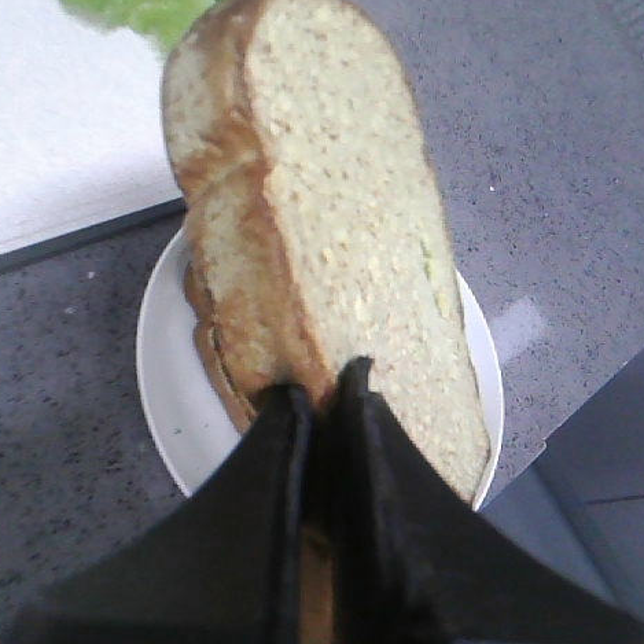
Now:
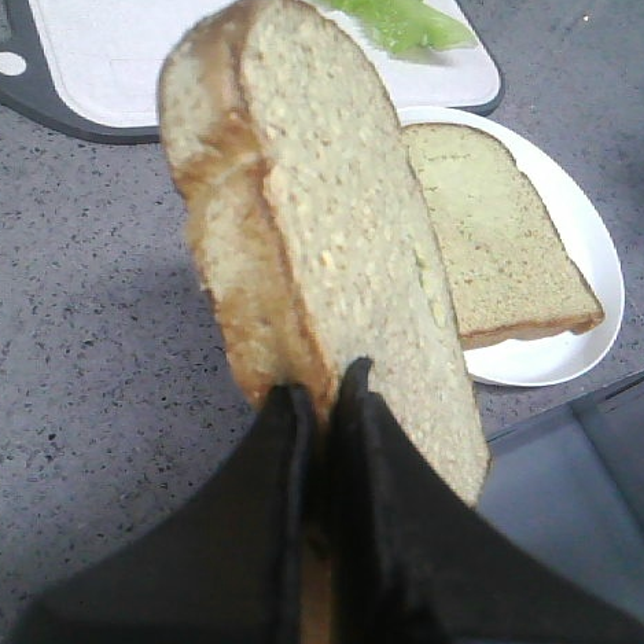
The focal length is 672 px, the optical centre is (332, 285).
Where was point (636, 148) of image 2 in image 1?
[506, 163]
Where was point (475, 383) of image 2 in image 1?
hidden
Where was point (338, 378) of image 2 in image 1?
moved
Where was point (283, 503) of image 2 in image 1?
on the gripper
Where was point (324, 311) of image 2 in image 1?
moved
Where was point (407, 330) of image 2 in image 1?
moved
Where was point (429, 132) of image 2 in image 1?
hidden
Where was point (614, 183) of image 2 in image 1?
[484, 218]
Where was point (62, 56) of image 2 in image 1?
out of view
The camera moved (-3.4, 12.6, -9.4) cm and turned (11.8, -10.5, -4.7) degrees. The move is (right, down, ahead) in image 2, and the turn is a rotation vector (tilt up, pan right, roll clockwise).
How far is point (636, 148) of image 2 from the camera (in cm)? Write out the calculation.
Same point in image 1: (506, 163)
Lens distortion: small
Corrected for the turn = (506, 163) rotated by (-11.8, 10.5, 4.7) degrees = (647, 320)
Parallax in y = 320 − 148 = 172 px
Pixels from centre = 320 − 285 = 35 px
Depth = (focal length × move down − pixels from centre × move ahead) / parallax = (672 × 12.6 − 35 × (-9.4)) / 172 = (8467.2 − (-329)) / 172 = 8796.2 / 172 = 51.1 cm
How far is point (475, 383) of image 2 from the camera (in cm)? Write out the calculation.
Same point in image 1: hidden, so can't triangulate
Estimated depth ≈ 34.8 cm
